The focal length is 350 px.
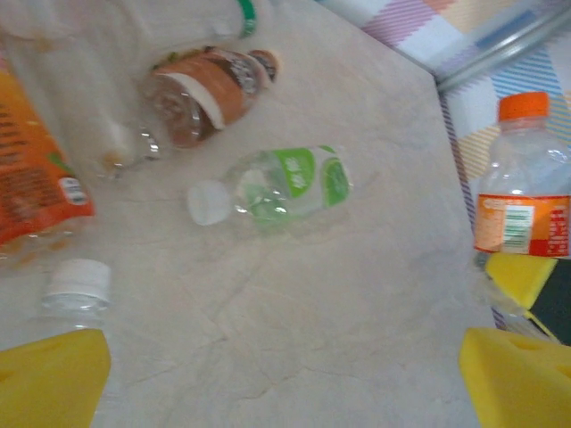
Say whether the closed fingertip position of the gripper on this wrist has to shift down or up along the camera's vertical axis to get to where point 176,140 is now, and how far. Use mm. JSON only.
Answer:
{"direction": "up", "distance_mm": 88}

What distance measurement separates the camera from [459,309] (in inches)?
19.26

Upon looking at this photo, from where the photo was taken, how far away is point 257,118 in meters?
0.350

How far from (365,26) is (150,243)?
19.43 inches

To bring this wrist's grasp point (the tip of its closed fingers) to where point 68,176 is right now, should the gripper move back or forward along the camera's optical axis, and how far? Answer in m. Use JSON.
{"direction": "forward", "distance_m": 0.084}

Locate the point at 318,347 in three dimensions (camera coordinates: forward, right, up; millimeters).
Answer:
(317, 34, -120)

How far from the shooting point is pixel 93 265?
19.6 cm

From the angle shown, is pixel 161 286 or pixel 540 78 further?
pixel 540 78

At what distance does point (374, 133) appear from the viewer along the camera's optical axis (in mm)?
479

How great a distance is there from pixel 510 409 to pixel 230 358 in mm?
219

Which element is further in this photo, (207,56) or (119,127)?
(207,56)

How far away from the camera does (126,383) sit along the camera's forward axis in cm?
21.7

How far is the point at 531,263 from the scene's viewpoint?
0.708 ft

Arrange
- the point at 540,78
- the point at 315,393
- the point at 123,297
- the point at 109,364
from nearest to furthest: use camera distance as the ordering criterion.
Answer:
the point at 109,364 < the point at 123,297 < the point at 315,393 < the point at 540,78

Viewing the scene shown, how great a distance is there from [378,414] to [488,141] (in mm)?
538

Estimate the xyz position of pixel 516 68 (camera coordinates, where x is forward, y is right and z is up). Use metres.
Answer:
(0.619, 0.421, 0.263)

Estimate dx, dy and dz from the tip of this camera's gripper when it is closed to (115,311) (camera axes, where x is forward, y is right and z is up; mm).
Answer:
(132, -107, -27)

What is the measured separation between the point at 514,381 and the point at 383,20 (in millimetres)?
590

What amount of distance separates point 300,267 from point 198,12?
23.2 centimetres

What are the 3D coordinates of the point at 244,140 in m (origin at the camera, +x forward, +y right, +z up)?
(0.333, -0.034, 0.071)

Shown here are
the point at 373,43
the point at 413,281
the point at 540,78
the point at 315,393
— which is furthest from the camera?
the point at 540,78

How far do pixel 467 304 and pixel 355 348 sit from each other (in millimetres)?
260

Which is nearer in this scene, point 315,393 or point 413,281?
point 315,393

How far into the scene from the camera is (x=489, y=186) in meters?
0.251

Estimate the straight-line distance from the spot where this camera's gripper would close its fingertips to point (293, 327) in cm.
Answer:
22.4

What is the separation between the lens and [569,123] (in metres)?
0.554

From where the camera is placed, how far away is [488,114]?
0.650 m
